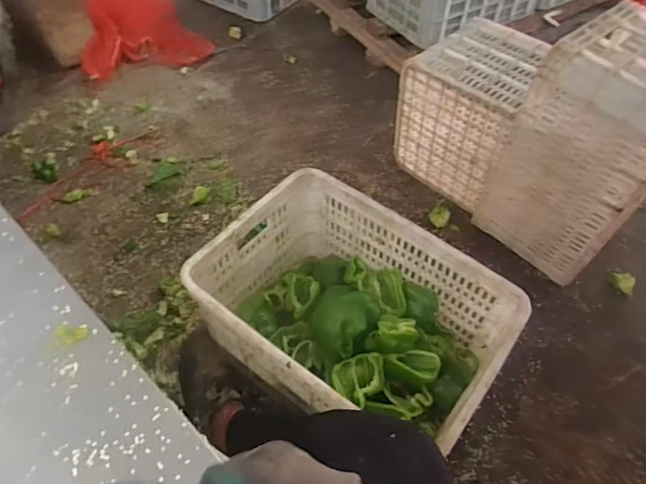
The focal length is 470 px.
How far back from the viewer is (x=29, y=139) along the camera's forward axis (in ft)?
4.606

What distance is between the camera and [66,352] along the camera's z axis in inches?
24.30

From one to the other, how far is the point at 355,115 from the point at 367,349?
0.863 m

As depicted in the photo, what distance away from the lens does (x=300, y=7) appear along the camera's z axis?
190.6cm

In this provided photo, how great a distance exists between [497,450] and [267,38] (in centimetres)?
153.7

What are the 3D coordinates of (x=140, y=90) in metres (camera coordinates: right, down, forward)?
(-0.562, -0.470, 1.543)

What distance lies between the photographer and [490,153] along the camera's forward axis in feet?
3.671

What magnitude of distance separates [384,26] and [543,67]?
87.8 cm

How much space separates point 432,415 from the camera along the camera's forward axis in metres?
0.908

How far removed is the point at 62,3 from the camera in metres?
1.489

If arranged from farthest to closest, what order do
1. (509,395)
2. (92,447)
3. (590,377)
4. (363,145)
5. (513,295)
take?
(363,145), (590,377), (509,395), (513,295), (92,447)

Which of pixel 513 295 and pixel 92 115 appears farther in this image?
pixel 92 115

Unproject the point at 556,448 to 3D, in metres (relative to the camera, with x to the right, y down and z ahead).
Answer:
(0.479, 0.424, 0.924)

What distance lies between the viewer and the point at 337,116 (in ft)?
4.976

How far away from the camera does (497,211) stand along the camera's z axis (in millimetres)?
1163

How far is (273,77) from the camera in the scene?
1.625 metres

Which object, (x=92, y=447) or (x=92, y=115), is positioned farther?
(x=92, y=115)

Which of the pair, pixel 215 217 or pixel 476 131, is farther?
pixel 215 217

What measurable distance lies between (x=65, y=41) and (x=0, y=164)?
0.468 metres

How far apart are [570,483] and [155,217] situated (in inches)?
43.66

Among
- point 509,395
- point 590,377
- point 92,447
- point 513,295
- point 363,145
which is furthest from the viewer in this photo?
point 363,145

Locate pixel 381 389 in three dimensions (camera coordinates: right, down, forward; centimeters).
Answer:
(10.6, 26.6, 84.1)

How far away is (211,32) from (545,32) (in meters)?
1.216
